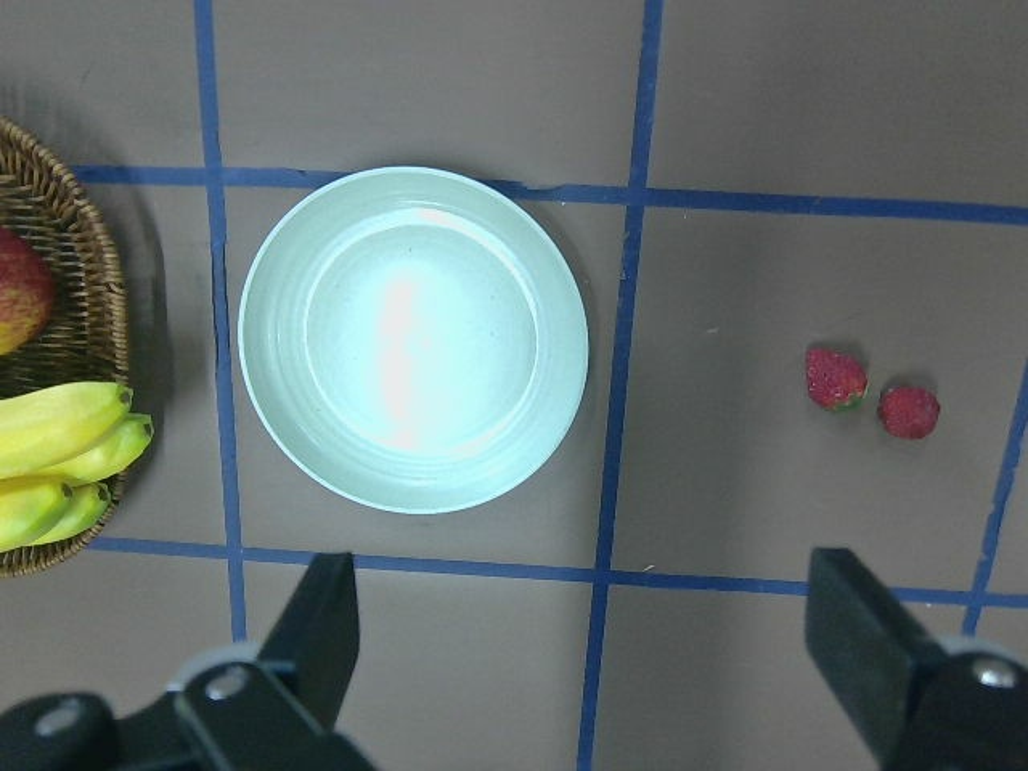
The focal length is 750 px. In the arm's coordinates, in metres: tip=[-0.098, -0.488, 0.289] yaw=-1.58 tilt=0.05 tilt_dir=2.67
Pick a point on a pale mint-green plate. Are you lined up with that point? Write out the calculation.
Pale mint-green plate: at (415, 338)
Spot straight below the gripper: (567, 334)
Gap right in the image: about -0.088 m
Gap up in the image: about -0.004 m
Image right, in the arm's axes = (cos(yaw), sin(yaw)) = (cos(-1.58), sin(-1.58)) = (-0.009, -1.000)
Image up, in the arm's axes = (-sin(yaw), cos(yaw)) = (1.000, -0.009)
Move = gap right * image right + gap up * image up = -0.088 * (-0.009, -1.000) + (-0.004) * (1.000, -0.009) = (-0.003, 0.088) m
Target = tip + move = (-0.098, -0.488) + (-0.003, 0.088) = (-0.101, -0.400) m
Distance to move = sqrt((-0.003)^2 + 0.088^2) = 0.088 m
Lined up (within 0.02 m)? 0.088 >= 0.02, so no
